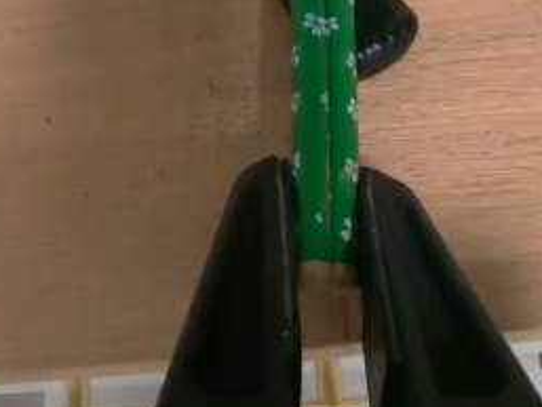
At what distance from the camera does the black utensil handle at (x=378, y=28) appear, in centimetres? 14.6 cm.
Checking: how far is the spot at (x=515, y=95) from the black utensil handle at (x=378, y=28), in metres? 0.035 m.
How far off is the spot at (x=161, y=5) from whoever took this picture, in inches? 6.3 in.
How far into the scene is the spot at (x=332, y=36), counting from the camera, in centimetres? 13.6 cm.
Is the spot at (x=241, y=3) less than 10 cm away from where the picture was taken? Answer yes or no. No.
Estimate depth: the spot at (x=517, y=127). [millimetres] 151 mm.
